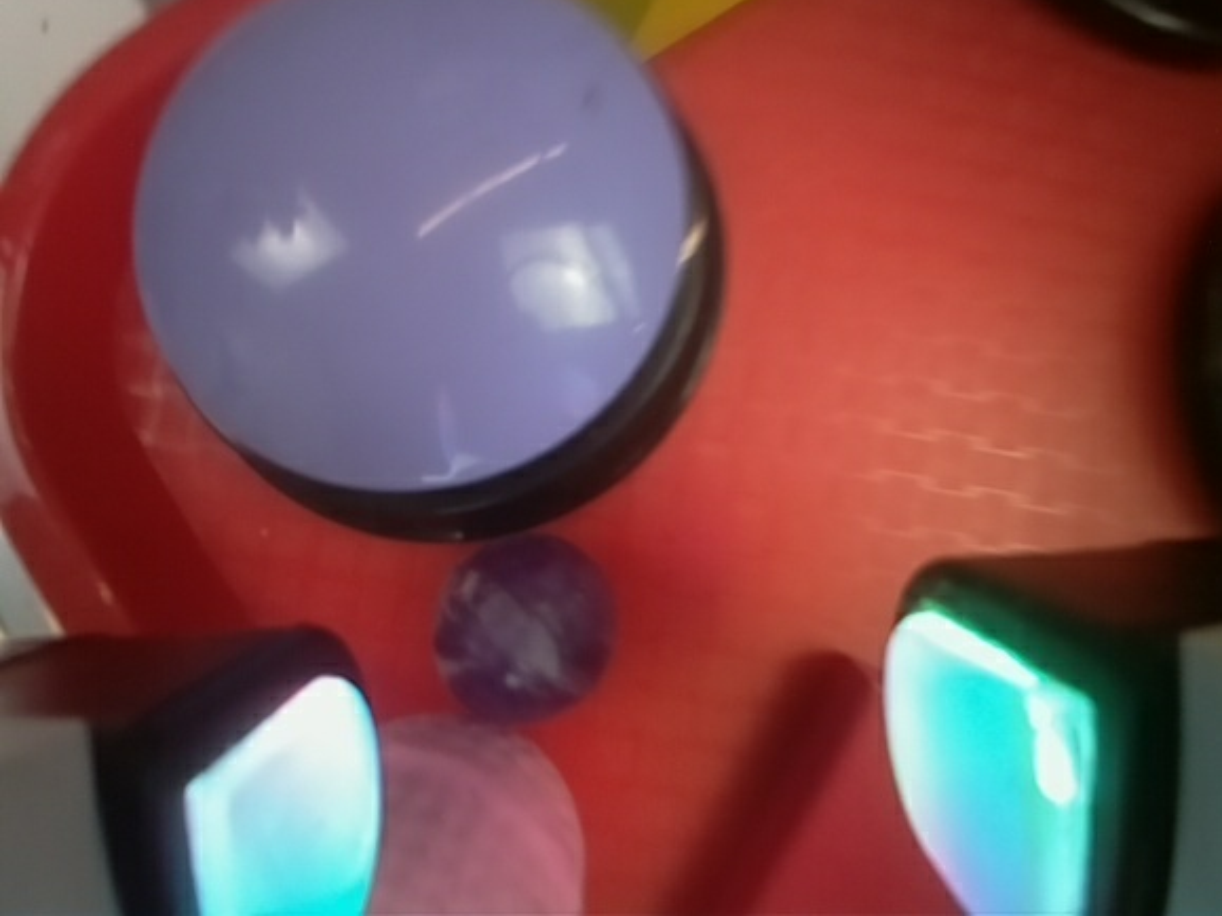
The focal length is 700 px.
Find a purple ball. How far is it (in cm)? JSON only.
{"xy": [528, 627], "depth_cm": 8.7}
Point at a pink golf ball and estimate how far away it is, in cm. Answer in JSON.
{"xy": [475, 817], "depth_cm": 8.2}
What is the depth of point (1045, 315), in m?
0.124
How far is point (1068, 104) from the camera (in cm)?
12.8
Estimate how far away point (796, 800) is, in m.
0.103
